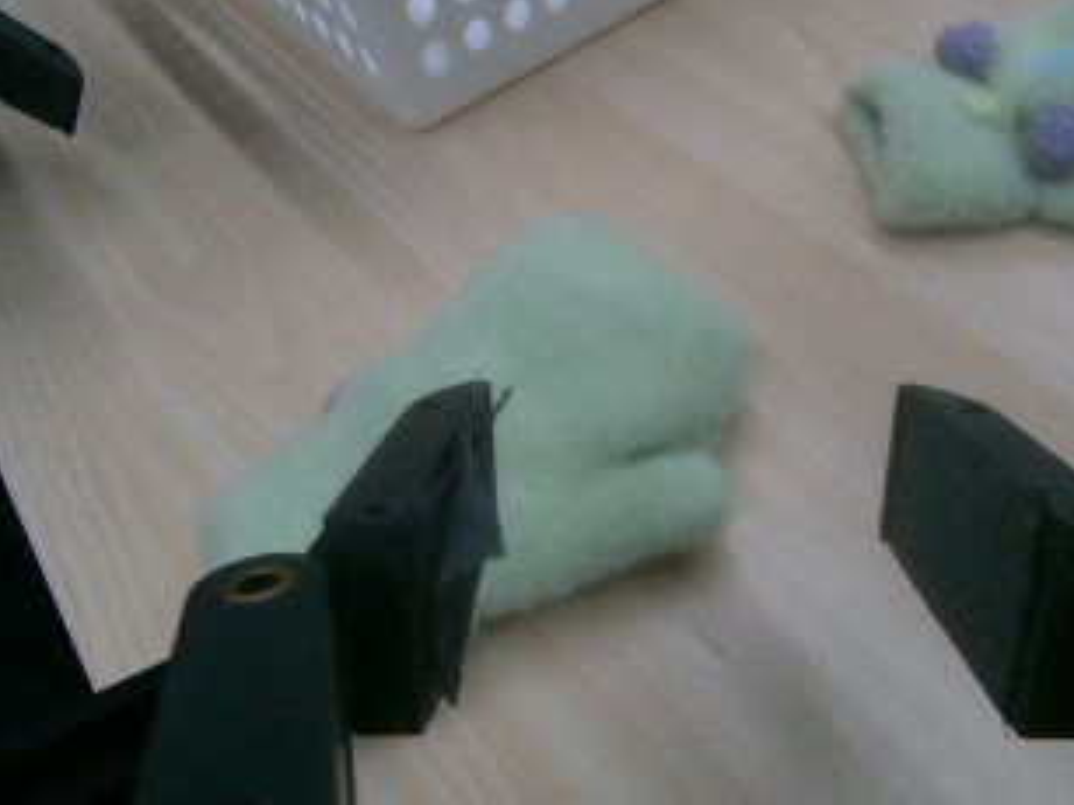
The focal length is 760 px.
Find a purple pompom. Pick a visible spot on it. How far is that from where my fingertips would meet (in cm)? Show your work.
Where the fingertips would meet: pixel (681, 429), depth ≈ 11.2 cm
Purple pompom: pixel (1058, 131), depth ≈ 18.5 cm
Ahead = object depth − fingertip depth = 18.5 − 11.2 = 7.3 cm
Right of the fingertips ≈ 9.8 cm
Down from the fingertips ≈ -6.8 cm
Total distance = √(ahead² + right² + down²) = √(7.3² + 9.8² + (-6.8)²) = 14.0 cm
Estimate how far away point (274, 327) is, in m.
0.196
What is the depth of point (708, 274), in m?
0.195
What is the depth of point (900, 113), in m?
0.197
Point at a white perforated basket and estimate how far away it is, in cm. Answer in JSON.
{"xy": [435, 29], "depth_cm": 21.5}
